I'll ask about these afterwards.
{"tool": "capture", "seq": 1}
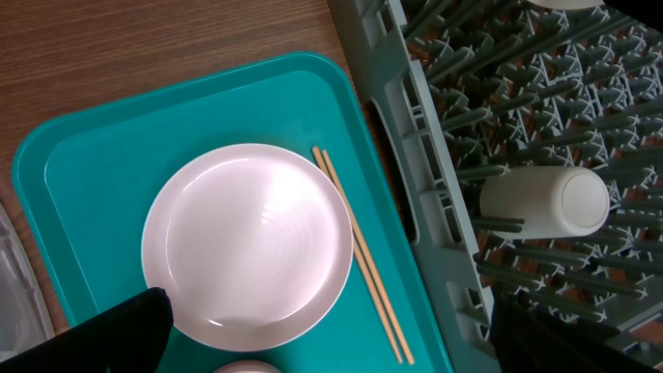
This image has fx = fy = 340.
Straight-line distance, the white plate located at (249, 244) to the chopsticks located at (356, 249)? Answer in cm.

approx. 10.7 centimetres

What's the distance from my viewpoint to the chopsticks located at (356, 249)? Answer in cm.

approx. 34.2 centimetres

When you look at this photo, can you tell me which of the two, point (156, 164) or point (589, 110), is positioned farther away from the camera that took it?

point (589, 110)

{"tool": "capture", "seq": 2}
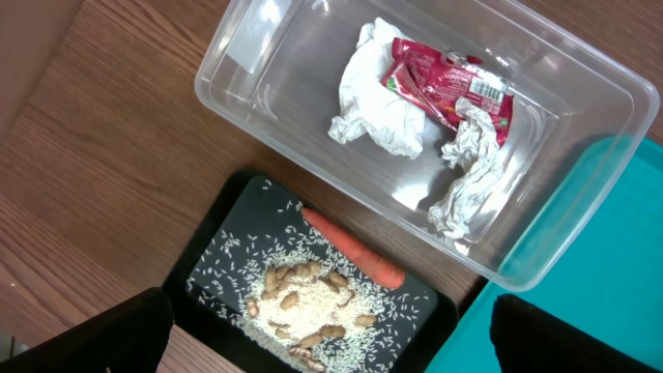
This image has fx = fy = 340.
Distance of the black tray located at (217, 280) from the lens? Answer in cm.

approx. 38.2 centimetres

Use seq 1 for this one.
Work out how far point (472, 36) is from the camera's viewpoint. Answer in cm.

approx. 36.9 centimetres

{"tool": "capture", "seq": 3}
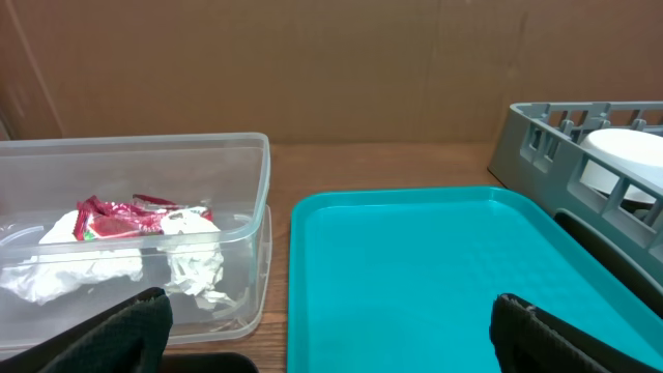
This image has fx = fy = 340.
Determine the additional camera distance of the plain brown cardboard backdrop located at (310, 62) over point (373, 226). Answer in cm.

approx. 14.6 centimetres

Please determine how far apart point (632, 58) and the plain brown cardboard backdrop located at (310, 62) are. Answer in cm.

approx. 55.0 centimetres

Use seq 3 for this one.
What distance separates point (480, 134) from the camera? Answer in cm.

approx. 62.8 centimetres

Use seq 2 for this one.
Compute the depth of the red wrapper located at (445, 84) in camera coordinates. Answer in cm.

approx. 31.2 centimetres

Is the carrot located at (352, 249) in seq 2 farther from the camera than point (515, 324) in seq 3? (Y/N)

Y

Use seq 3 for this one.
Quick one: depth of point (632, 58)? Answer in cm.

approx. 57.0 centimetres

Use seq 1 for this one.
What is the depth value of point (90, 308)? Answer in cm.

approx. 28.9 centimetres

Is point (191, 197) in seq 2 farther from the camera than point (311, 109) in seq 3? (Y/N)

N

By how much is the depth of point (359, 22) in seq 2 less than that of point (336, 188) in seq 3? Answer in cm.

13.1 centimetres

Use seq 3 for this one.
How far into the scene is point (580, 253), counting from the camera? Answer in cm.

approx. 34.2 centimetres

